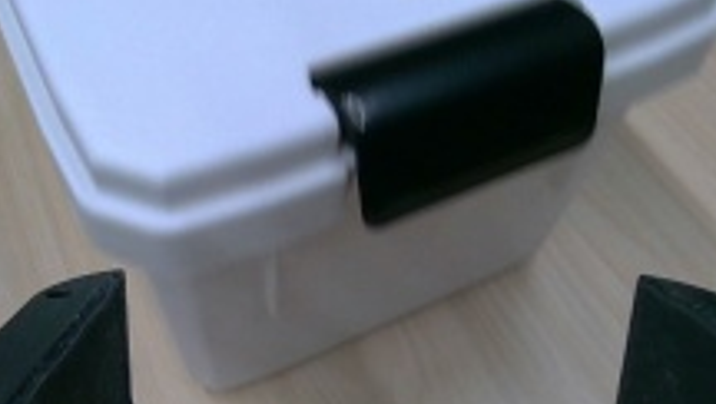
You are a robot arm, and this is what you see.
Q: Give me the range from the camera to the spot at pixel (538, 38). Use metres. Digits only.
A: 0.170
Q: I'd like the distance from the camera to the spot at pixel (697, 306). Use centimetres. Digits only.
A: 8.7
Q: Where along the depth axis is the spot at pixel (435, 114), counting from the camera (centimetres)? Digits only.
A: 15.9
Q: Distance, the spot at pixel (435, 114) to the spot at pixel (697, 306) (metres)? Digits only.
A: 0.082
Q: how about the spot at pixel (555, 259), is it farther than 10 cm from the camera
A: Yes
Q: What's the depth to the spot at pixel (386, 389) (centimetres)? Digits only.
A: 27.1
